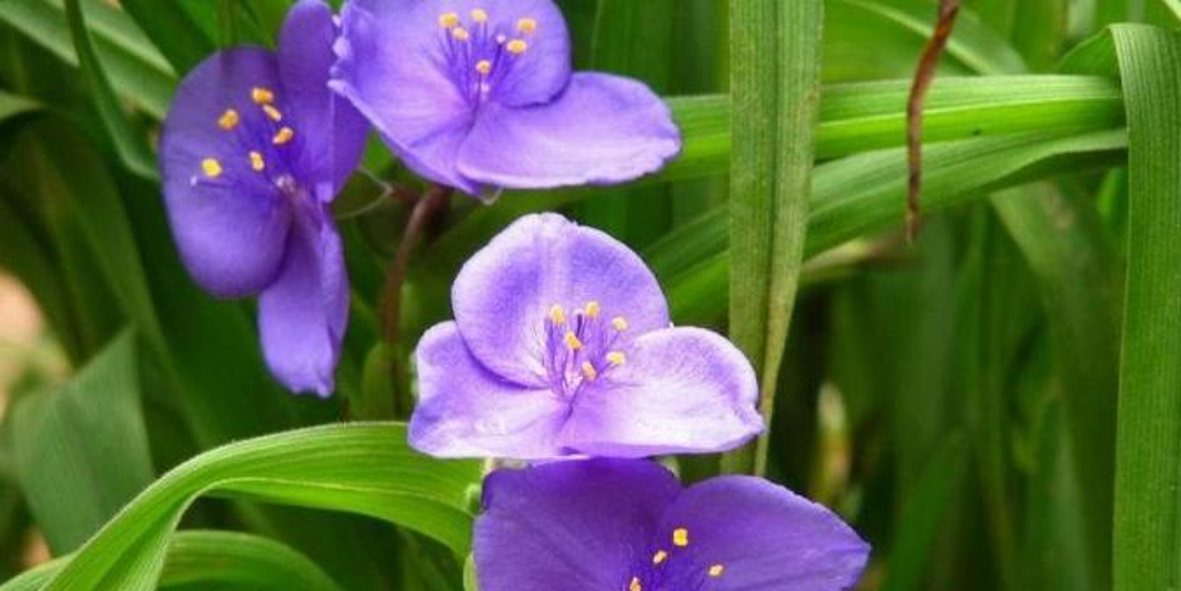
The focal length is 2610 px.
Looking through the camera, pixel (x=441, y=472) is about 11.1 in away.
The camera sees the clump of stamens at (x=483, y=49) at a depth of 11.8 in.
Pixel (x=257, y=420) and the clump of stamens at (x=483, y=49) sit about 2.8 in from each other.
